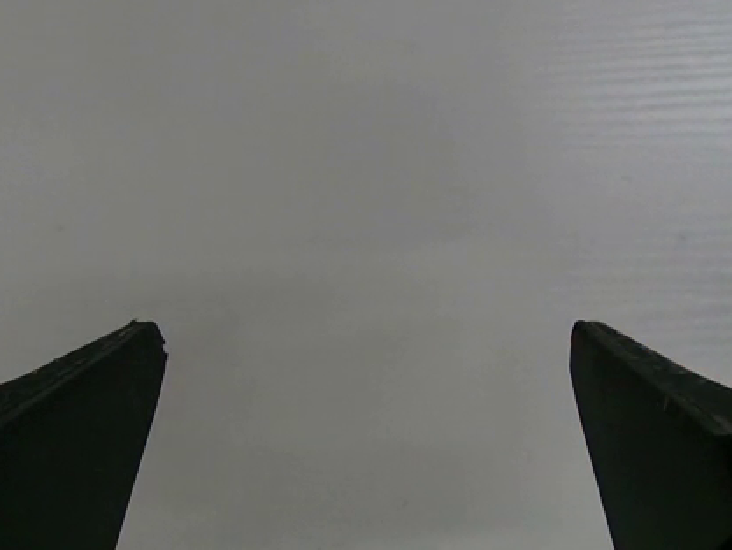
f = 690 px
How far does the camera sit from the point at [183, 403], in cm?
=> Estimated at 27.5 centimeters.
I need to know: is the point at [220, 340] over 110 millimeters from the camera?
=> yes
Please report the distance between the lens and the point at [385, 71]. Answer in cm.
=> 24.4 centimeters, roughly.
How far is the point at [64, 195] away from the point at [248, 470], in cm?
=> ~13.1 centimeters
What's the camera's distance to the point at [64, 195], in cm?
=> 27.5 centimeters.
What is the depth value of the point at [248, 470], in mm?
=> It's about 274 millimeters away.
